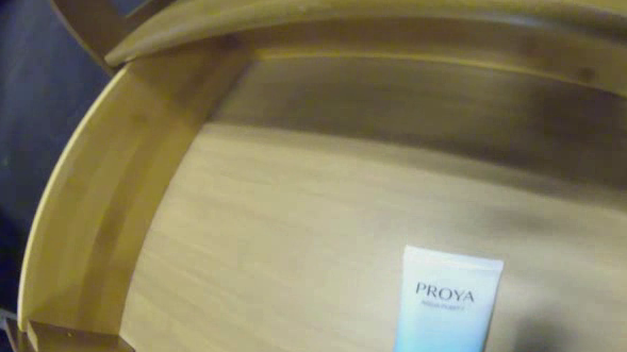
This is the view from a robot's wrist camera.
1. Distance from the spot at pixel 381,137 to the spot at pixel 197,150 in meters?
0.167
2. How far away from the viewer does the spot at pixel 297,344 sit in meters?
0.176
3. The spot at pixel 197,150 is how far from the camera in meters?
0.298
